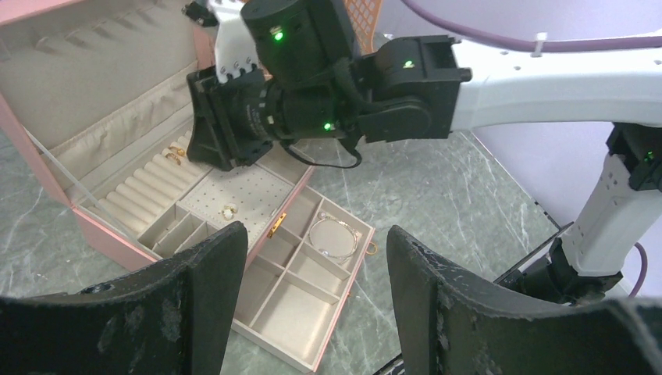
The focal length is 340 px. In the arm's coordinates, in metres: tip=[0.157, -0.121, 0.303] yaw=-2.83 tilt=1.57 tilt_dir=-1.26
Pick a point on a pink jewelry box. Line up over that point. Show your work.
Pink jewelry box: pixel (100, 56)
Where the gripper would land: (226, 364)
Offset right in the image ≈ -0.183 m
Offset up in the image ≈ 0.209 m
Image right, in the arm's axes = (cos(yaw), sin(yaw)) = (cos(-2.83), sin(-2.83)) = (-0.952, -0.307)
Image up, in the arm's axes = (-sin(yaw), cos(yaw)) = (0.307, -0.952)
Move = offset right × image right + offset up × image up = -0.183 × (-0.952, -0.307) + 0.209 × (0.307, -0.952) = (0.238, -0.143) m
Target = tip + move = (0.157, -0.121) + (0.238, -0.143) = (0.395, -0.264) m
Length of the move = √(0.238² + (-0.143)²) = 0.278 m
Lined up before the move (within 0.02 m)? 0.278 ≥ 0.02, so no
